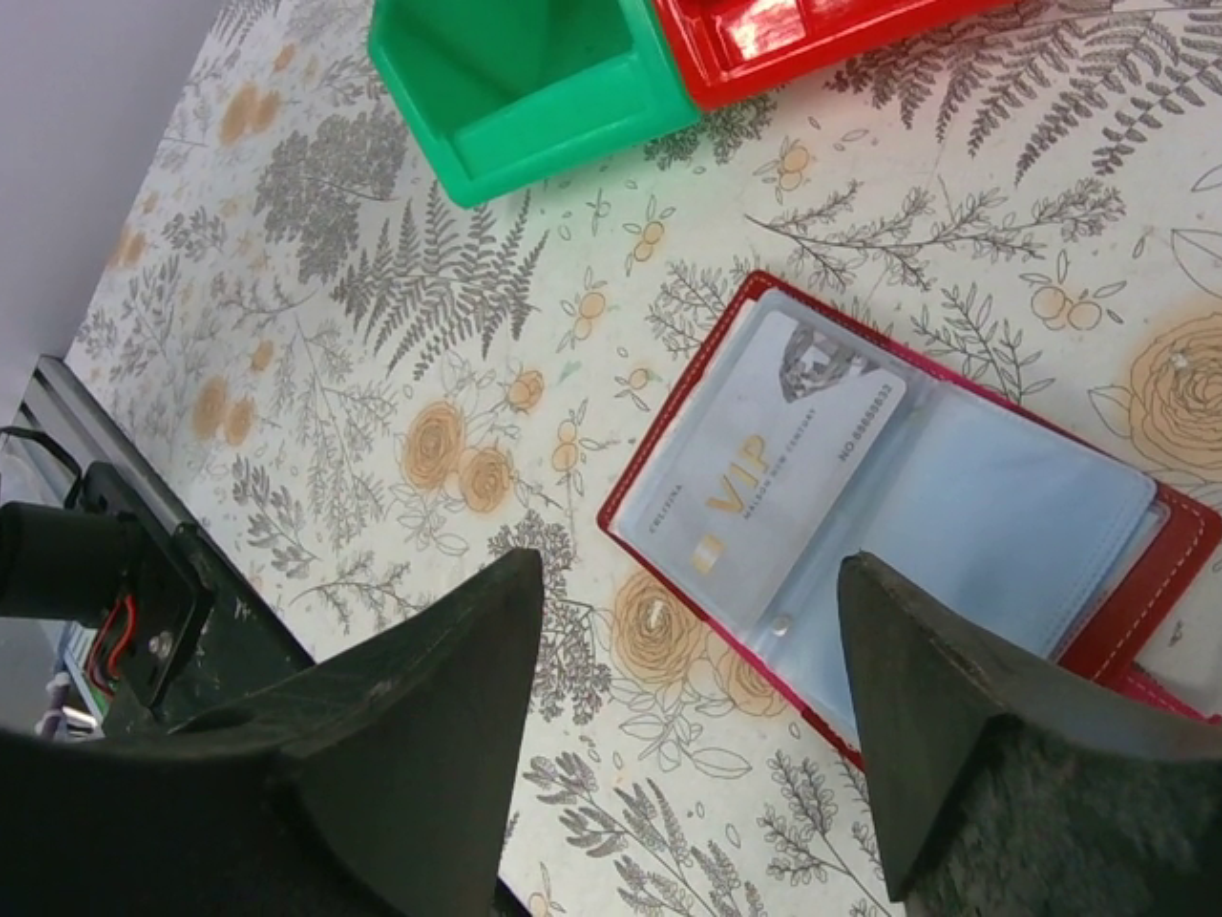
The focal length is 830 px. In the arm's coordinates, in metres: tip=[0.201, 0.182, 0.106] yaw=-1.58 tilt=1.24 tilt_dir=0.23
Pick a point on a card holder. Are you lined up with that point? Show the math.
Card holder: at (907, 469)
Where the gripper would land if lowered straight down: (898, 621)
Offset right in the image ≈ 0.011 m
Offset up in the image ≈ 0.039 m
Image right, in the arm's axes = (cos(yaw), sin(yaw)) = (cos(-1.58), sin(-1.58)) = (-0.009, -1.000)
Image up, in the arm's axes = (-sin(yaw), cos(yaw)) = (1.000, -0.009)
Move = offset right × image right + offset up × image up = 0.011 × (-0.009, -1.000) + 0.039 × (1.000, -0.009) = (0.039, -0.011) m
Goal = tip + move = (0.201, 0.182) + (0.039, -0.011) = (0.240, 0.171) m
Length of the move = √(0.039² + (-0.011)²) = 0.041 m
Lined up (within 0.02 m)? 0.041 ≥ 0.02, so no
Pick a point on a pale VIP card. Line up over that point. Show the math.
Pale VIP card: at (795, 415)
Where the gripper would land if lowered straight down: (898, 621)
Offset right in the image ≈ -0.022 m
Offset up in the image ≈ 0.061 m
Image right, in the arm's axes = (cos(yaw), sin(yaw)) = (cos(-1.58), sin(-1.58)) = (-0.009, -1.000)
Image up, in the arm's axes = (-sin(yaw), cos(yaw)) = (1.000, -0.009)
Move = offset right × image right + offset up × image up = -0.022 × (-0.009, -1.000) + 0.061 × (1.000, -0.009) = (0.061, 0.021) m
Goal = tip + move = (0.201, 0.182) + (0.061, 0.021) = (0.262, 0.203) m
Length of the move = √(0.061² + 0.021²) = 0.065 m
Lined up already (within 0.02 m)? 0.065 ≥ 0.02, so no
